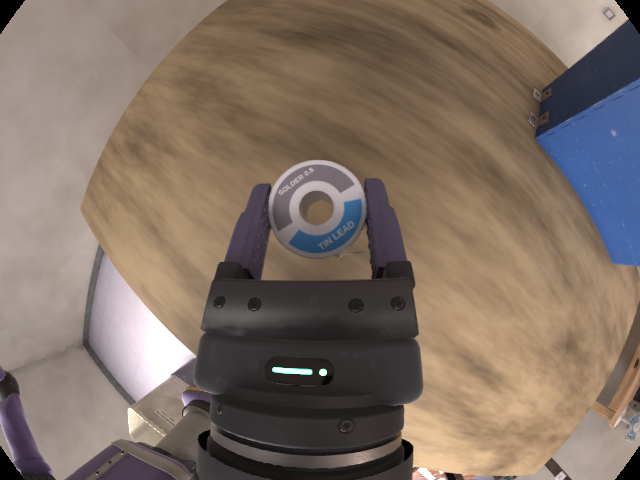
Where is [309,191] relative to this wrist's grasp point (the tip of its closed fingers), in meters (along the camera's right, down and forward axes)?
(-0.004, 0.003, -0.012)

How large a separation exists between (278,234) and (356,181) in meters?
0.048

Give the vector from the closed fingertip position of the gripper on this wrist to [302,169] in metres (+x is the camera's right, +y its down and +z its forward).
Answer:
(-0.008, -0.009, -0.011)

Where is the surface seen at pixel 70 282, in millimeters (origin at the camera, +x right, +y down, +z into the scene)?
(-2164, 369, 1104)

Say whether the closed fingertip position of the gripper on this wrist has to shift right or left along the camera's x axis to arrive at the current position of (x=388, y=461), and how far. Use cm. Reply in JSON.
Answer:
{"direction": "right", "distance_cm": 1.8}

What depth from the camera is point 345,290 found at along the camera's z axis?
6.9cm

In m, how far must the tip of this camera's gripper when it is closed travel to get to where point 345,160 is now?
0.149

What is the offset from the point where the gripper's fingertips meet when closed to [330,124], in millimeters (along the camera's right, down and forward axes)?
(14, -115, 131)

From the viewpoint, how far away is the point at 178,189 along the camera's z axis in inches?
10.84

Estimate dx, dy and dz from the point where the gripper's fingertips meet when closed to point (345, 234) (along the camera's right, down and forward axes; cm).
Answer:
(1.4, 2.5, -1.3)

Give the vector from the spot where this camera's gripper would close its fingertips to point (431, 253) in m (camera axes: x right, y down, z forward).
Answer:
(0.133, 0.044, 0.121)

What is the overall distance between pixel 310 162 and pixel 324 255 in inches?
1.93

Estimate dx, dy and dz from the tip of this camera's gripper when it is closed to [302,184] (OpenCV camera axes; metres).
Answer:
(-0.008, -0.001, -0.011)

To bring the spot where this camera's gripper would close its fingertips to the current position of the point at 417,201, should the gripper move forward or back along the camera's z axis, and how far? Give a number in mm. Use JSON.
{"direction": "forward", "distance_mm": 122}

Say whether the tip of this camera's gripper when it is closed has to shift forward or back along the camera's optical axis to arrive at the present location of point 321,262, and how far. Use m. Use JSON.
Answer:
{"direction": "forward", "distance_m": 0.131}

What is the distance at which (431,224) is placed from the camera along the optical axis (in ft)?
0.814

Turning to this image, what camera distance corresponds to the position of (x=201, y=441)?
4.7cm

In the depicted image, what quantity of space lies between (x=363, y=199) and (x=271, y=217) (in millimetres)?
48

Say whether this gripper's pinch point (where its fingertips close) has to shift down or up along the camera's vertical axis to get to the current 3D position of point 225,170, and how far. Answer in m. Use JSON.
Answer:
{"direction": "up", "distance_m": 0.062}

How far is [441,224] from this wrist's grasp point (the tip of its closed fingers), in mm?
189
